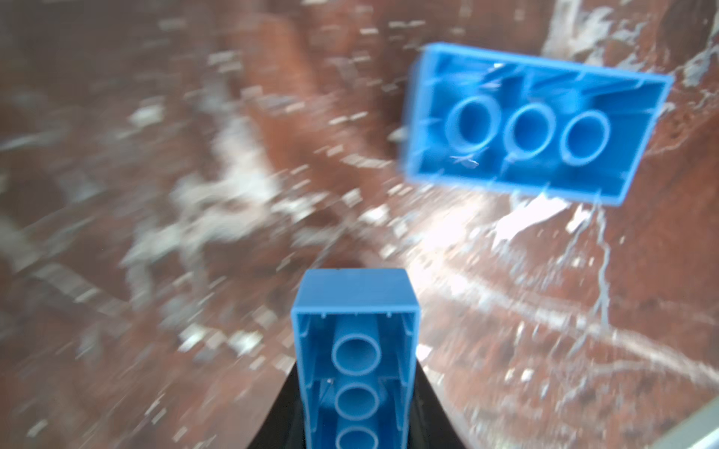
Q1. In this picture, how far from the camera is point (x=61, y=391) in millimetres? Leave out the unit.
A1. 124

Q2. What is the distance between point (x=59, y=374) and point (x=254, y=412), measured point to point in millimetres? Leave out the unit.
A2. 94

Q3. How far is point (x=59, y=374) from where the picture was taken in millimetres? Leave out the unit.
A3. 121

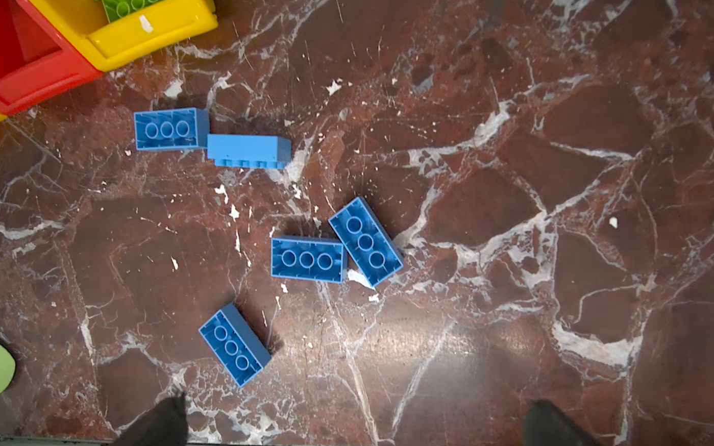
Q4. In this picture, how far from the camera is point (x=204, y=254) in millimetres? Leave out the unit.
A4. 336

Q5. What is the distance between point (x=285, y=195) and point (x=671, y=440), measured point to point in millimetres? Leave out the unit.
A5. 362

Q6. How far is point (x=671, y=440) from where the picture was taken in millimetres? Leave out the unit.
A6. 276

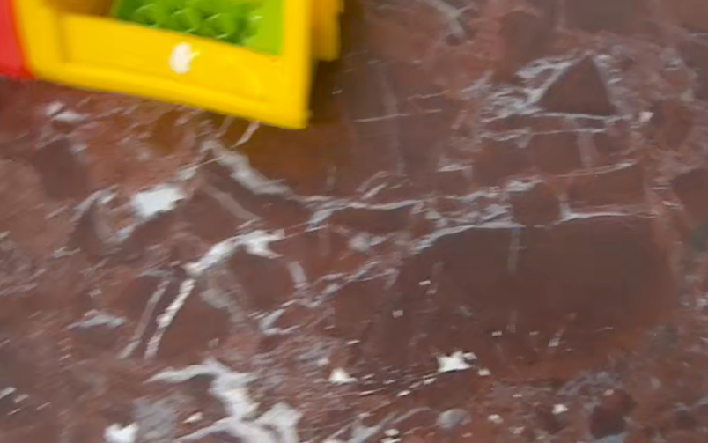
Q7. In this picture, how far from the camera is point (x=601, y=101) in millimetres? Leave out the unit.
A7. 309

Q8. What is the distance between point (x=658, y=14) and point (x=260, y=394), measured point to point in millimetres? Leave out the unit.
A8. 292

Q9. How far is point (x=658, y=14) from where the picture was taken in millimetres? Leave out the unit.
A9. 328

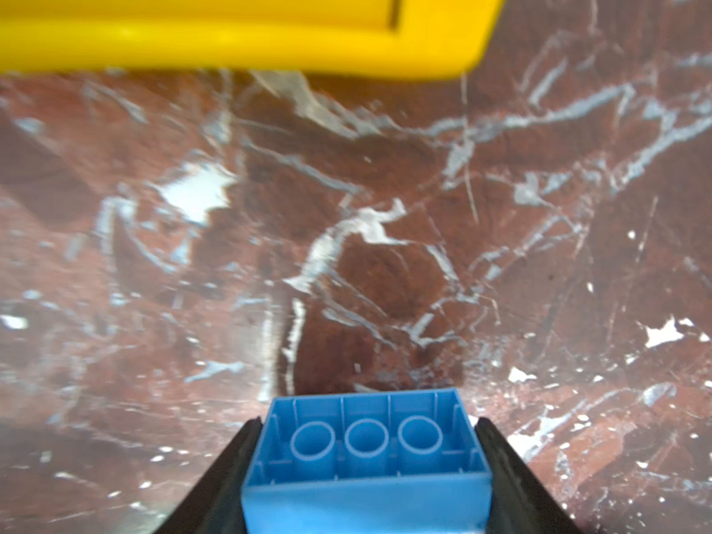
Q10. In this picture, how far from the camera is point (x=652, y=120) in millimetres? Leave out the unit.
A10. 80

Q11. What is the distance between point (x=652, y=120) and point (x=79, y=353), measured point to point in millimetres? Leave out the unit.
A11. 190

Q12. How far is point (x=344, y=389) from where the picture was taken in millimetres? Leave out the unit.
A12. 109

